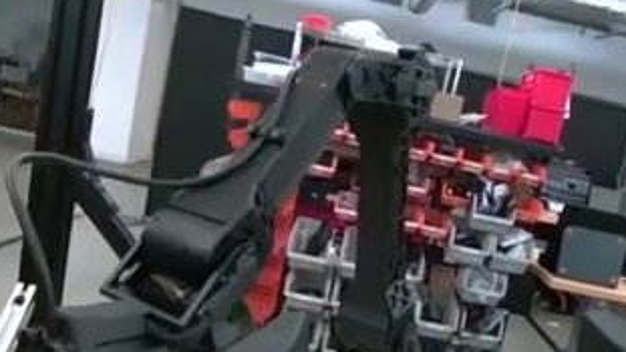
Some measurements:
<question>How far back from the lens is pixel (x=216, y=282) in metres?</question>
<answer>0.41</answer>
<question>How far back from the lens is pixel (x=290, y=89) in metres?</question>
<answer>0.51</answer>
<question>How far back from the lens is pixel (x=465, y=246) in metres?</question>
<answer>2.21</answer>
<question>How far back from the lens is pixel (x=389, y=13) in metres?</question>
<answer>4.92</answer>
<question>How far back from the lens is pixel (x=427, y=178) in metres?</question>
<answer>2.27</answer>
<question>How far back from the lens is pixel (x=196, y=182) in metres?</question>
<answer>0.45</answer>
<question>Is distance camera to pixel (x=568, y=244) smaller than 1 metre?</question>
<answer>No</answer>
<question>I'd like to know the distance between pixel (x=568, y=244) and pixel (x=427, y=178). I need it in metres.</question>
<answer>0.55</answer>
